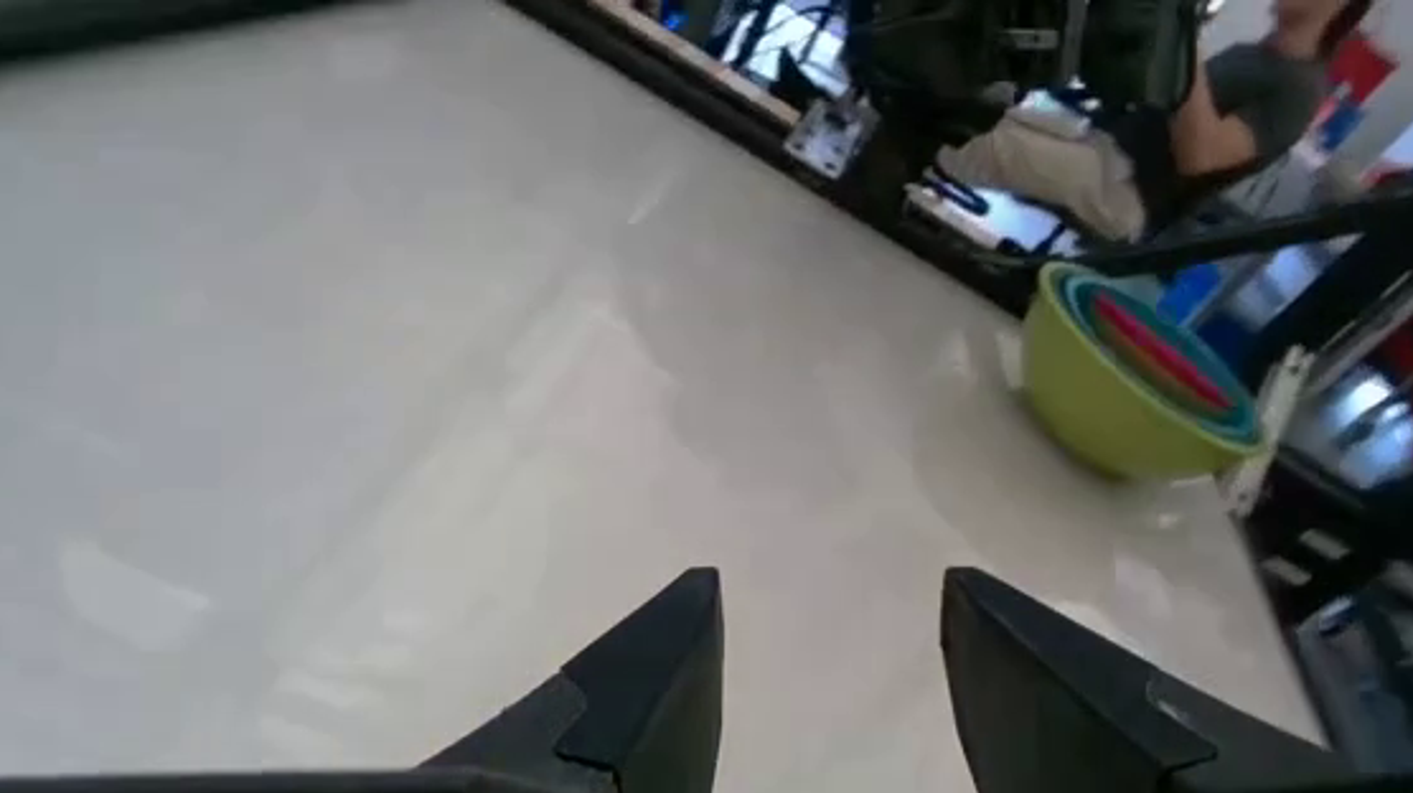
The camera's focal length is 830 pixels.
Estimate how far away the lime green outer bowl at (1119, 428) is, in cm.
52.8
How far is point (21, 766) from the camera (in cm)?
18.4
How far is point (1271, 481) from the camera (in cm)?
68.7
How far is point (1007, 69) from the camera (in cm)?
51.2
